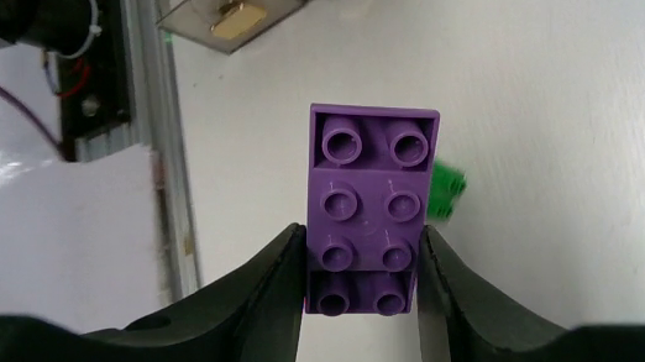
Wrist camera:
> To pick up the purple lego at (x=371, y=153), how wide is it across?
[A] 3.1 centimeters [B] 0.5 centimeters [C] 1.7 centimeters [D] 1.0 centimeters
A
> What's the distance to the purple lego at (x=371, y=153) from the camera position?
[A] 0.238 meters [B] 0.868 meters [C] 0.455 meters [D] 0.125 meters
D
